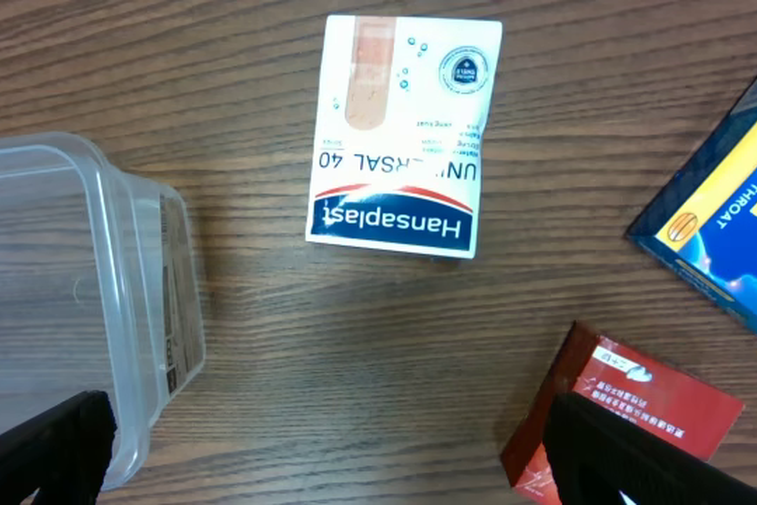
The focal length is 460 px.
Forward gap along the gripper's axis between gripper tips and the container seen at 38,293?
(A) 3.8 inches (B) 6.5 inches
B
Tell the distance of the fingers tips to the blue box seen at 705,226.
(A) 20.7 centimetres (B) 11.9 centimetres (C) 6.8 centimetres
A
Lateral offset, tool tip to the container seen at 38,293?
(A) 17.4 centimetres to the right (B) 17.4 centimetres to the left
B
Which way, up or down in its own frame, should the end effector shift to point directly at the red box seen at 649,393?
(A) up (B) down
B
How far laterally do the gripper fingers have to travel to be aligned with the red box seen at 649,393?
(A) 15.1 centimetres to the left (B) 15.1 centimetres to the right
B
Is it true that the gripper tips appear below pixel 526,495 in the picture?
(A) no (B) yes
A
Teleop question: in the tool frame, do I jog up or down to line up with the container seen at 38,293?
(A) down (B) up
A
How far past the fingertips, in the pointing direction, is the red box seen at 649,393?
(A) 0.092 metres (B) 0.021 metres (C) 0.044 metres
A
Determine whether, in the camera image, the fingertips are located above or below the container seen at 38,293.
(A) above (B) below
B
